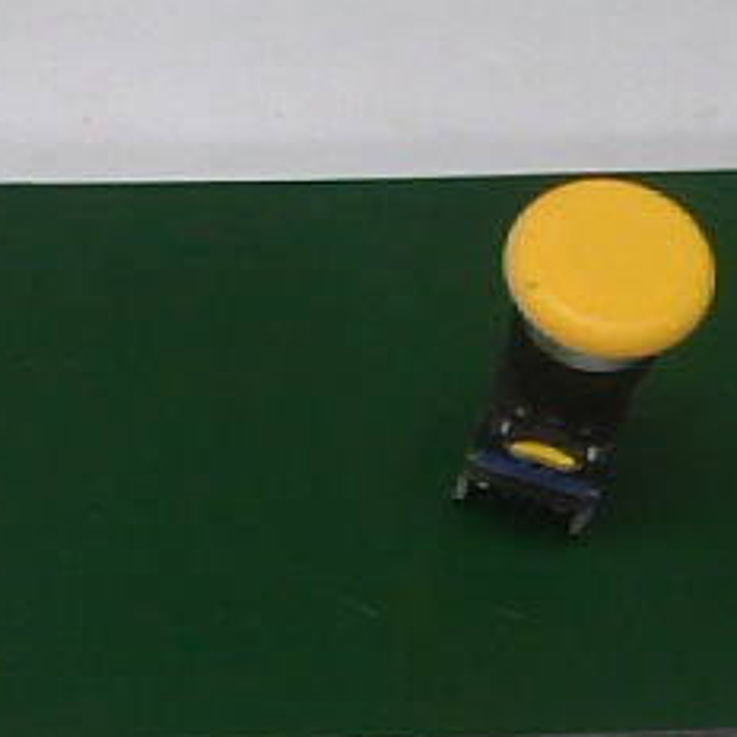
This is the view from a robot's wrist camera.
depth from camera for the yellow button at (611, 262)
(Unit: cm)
28.4
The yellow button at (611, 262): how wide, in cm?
3.7
